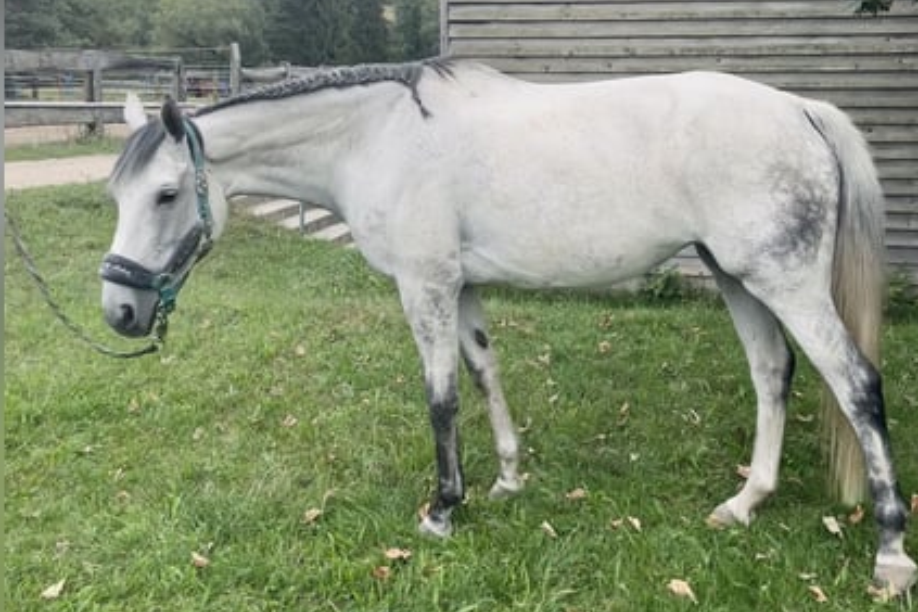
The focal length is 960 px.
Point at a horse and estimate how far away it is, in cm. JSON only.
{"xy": [552, 228], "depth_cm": 302.3}
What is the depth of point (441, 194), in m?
3.08
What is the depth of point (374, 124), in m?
3.17
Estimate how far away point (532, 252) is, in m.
3.06
